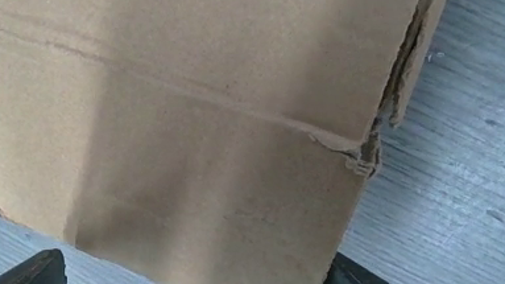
gap between jaw tips and the cardboard seen at (153, 64), in metres?
Around 0.056 m, I'd say.
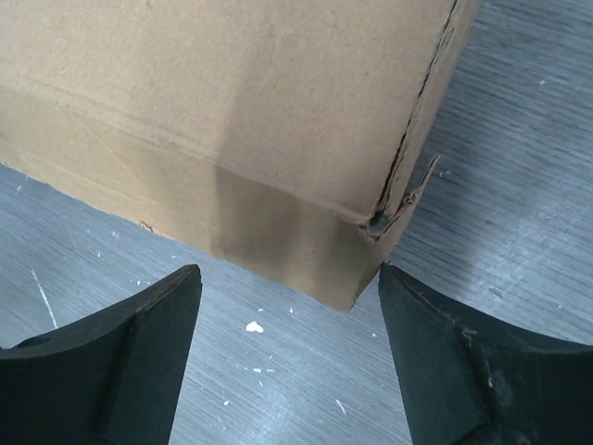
gap between jaw tips and the cardboard seen at (254, 130), in metres?
Around 0.062 m, I'd say.
